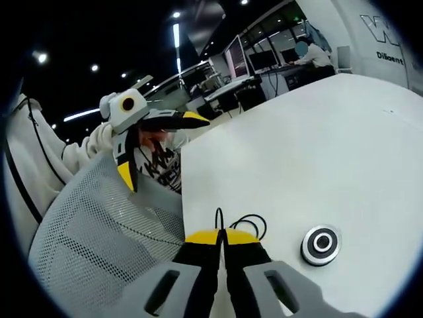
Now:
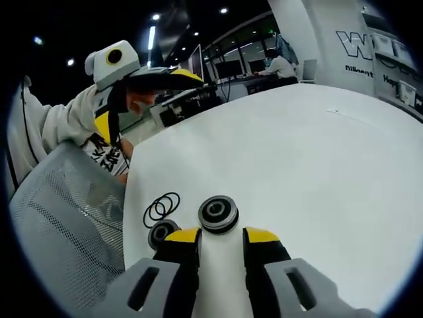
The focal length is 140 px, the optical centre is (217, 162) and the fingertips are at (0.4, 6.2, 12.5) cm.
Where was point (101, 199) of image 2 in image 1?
[151, 212]
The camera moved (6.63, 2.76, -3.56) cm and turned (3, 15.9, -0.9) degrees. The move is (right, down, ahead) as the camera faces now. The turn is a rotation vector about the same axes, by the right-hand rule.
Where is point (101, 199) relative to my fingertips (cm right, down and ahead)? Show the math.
Same point in image 1: (151, 212)
Lens distortion: too large to triangulate
Depth by eye ~ 20.1 cm
Right of the camera ~ -23.2 cm
Down from the camera ~ 7.4 cm
From the fingertips = (right, down, depth) - fingertips = (-23.2, 7.4, 20.1) - (0.4, 6.2, 12.5) = (-23.6, 1.2, 7.6) cm
Between the fingers? no
